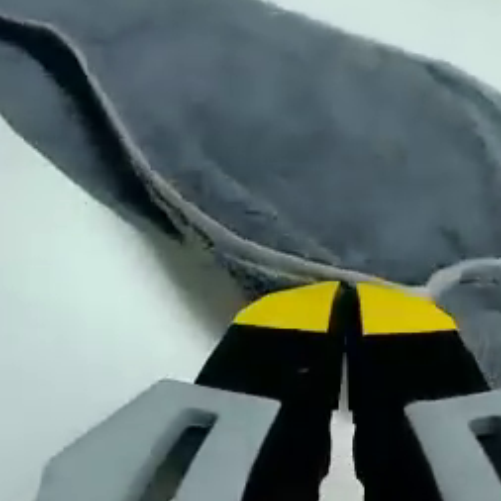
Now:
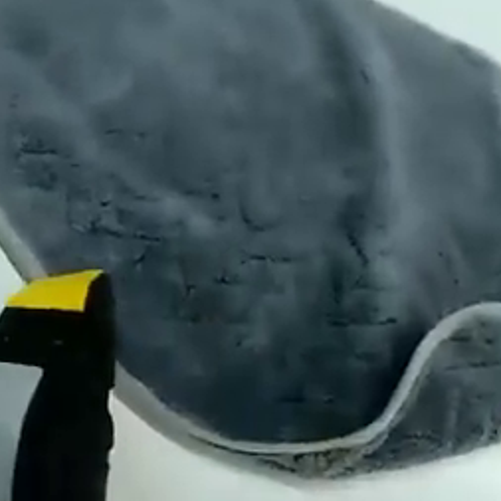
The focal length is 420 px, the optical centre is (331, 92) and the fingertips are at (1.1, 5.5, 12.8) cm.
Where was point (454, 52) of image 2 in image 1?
[423, 68]
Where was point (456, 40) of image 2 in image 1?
[425, 58]
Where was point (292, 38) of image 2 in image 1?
[261, 70]
